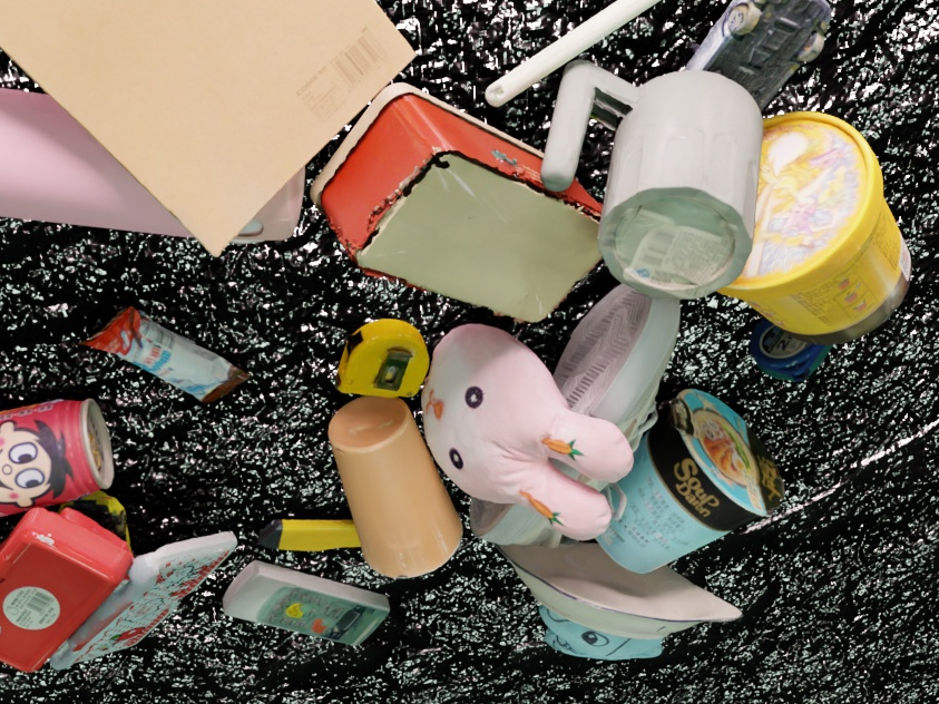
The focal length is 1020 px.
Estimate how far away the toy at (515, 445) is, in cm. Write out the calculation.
Endpoints: (431, 362), (610, 520)
Actual size: about 15.7 cm
Size in the image = sqrt((610 - 431)^2 + (520 - 362)^2) = 239 px
Distance = focal length * actual size / size in the image = 1020 * 15.7 / 239 = 67.0 cm
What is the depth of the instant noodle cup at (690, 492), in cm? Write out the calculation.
Endpoints: (613, 560), (748, 426)
Actual size: about 14.5 cm
Size in the image = sqrt((748 - 613)^2 + (560 - 426)^2) = 190 px
Distance = focal length * actual size / size in the image = 1020 * 14.5 / 190 = 77.8 cm
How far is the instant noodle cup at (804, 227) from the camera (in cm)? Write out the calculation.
Endpoints: (816, 112), (816, 343)
Actual size: about 14.3 cm
Size in the image = 343 - 112 = 231 px
Distance = focal length * actual size / size in the image = 1020 * 14.3 / 231 = 63.1 cm
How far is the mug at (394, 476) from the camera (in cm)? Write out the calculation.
Endpoints: (364, 396), (424, 574)
Actual size: about 13.5 cm
Size in the image = sqrt((424 - 364)^2 + (574 - 396)^2) = 188 px
Distance = focal length * actual size / size in the image = 1020 * 13.5 / 188 = 73.2 cm
